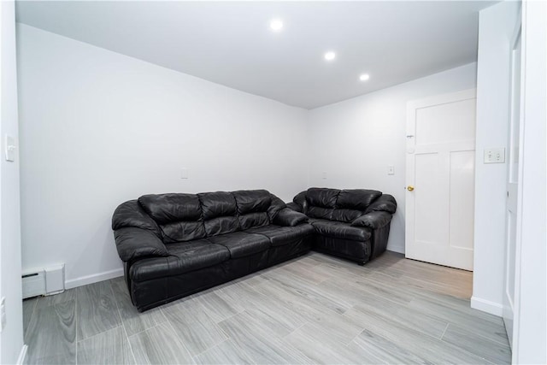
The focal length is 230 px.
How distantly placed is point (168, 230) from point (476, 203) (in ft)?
10.2

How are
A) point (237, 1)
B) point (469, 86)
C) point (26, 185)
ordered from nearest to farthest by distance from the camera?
point (237, 1), point (26, 185), point (469, 86)

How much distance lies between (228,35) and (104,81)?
1.53 m

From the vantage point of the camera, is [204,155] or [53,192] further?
[204,155]

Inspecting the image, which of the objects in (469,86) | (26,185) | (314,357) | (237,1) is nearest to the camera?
(314,357)

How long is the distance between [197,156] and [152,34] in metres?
1.53

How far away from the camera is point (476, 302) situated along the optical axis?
196cm

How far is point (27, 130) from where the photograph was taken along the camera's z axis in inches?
85.7

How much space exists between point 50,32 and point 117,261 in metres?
2.49

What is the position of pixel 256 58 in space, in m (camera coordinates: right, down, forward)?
(-0.20, -1.49, 2.72)

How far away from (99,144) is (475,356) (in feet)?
12.4

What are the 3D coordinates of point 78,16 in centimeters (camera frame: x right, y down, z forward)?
(-175, -149, 204)

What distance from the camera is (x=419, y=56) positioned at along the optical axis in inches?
106

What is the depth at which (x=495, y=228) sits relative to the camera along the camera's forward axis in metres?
1.88

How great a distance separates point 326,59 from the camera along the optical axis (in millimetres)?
2746

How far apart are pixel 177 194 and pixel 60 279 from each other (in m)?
1.38

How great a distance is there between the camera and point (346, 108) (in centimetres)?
419

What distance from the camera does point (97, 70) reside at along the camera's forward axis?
8.26ft

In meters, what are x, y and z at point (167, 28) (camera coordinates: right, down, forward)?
(-1.02, -1.48, 2.18)

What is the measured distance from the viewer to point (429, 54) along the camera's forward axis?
264cm

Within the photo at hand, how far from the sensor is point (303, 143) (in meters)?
4.90

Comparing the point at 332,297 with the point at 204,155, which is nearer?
the point at 332,297

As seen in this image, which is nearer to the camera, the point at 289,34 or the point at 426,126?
the point at 289,34
